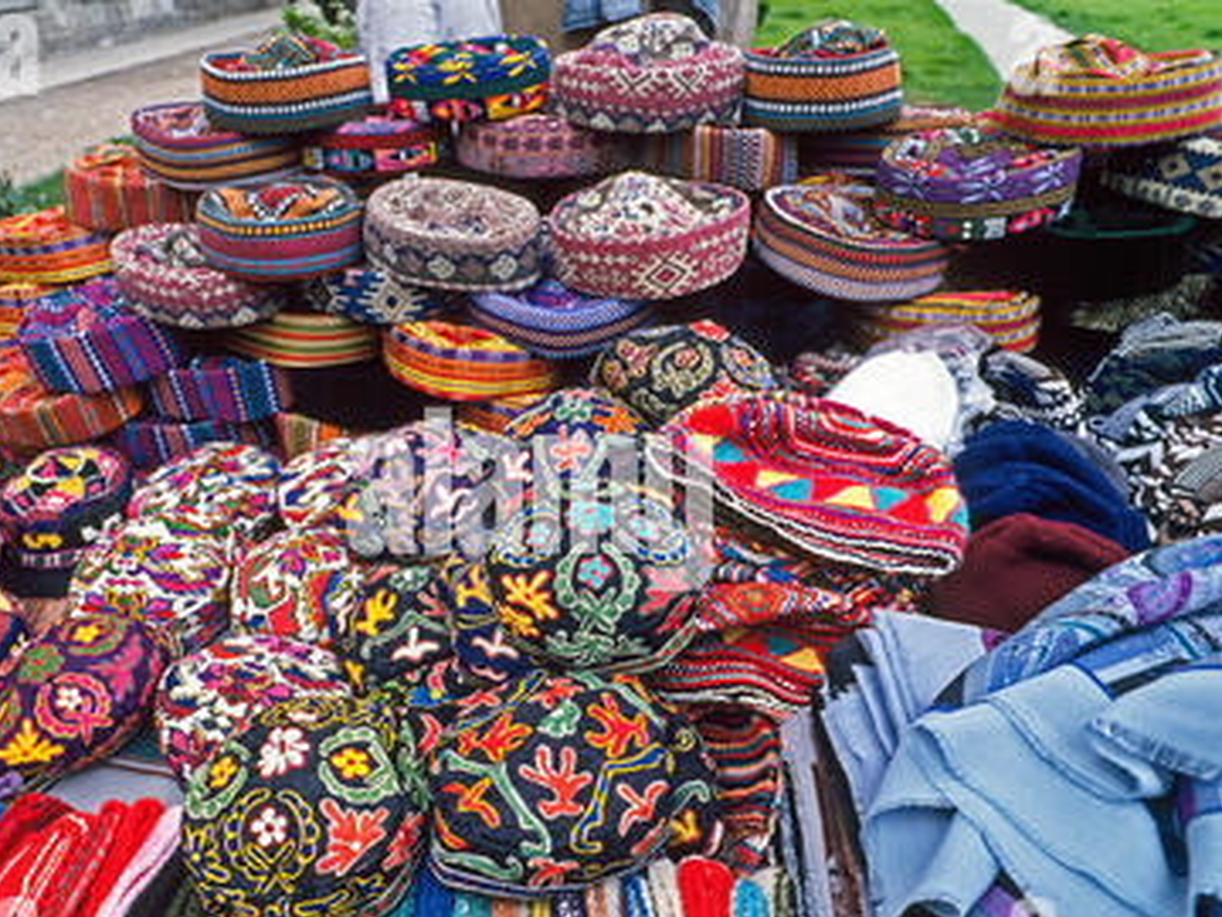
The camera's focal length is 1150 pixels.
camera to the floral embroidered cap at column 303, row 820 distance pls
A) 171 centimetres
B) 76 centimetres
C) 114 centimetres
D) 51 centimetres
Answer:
B) 76 centimetres
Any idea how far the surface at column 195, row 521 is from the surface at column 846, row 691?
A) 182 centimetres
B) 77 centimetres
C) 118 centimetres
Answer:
B) 77 centimetres
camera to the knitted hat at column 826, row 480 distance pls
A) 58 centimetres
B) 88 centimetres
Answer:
B) 88 centimetres
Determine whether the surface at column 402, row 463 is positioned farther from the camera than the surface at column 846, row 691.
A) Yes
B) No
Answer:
A) Yes
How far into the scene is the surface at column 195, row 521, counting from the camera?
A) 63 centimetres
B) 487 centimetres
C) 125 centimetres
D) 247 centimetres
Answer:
C) 125 centimetres
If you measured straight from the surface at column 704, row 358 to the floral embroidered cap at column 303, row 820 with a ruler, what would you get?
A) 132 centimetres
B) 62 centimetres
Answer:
B) 62 centimetres
